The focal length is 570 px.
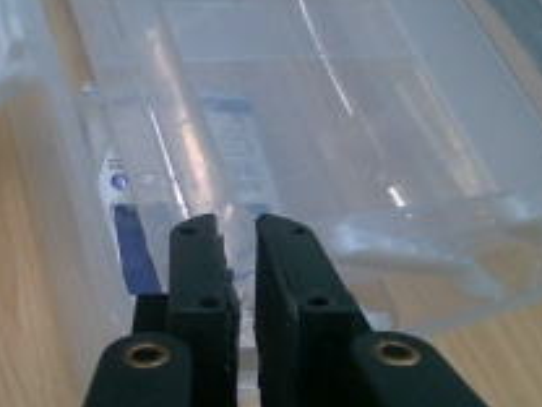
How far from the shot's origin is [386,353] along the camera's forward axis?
0.248ft

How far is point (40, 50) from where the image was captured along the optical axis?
0.182 meters

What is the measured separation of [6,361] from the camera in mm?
216

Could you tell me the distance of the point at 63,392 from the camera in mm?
220

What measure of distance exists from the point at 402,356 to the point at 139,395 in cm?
3.4

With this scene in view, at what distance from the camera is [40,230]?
251 mm

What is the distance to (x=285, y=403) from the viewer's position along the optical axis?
0.080 meters

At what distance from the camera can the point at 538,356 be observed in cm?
34.8

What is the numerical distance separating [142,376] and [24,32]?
6.13 inches

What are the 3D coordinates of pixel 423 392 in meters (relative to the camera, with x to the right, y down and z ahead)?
(0.017, 0.021, 0.066)

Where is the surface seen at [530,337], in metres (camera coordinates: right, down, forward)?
(0.150, 0.079, 0.353)

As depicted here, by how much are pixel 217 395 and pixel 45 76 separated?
0.462 ft

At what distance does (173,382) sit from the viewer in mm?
65

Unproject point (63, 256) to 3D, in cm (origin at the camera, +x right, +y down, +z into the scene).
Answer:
(-9.5, 2.4, 24.9)

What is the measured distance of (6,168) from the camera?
0.851 feet
